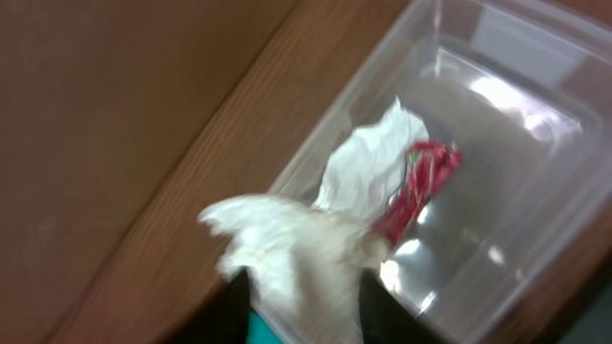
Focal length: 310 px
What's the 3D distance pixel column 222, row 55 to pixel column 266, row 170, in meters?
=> I'd say 0.153 meters.
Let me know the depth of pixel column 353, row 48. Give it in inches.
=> About 14.8 inches from the camera.
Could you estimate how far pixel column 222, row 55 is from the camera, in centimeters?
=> That's 38.4 centimeters.
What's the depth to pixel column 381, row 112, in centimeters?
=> 34.1 centimeters from the camera.
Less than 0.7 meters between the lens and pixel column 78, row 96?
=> Yes
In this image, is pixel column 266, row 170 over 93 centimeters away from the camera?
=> No
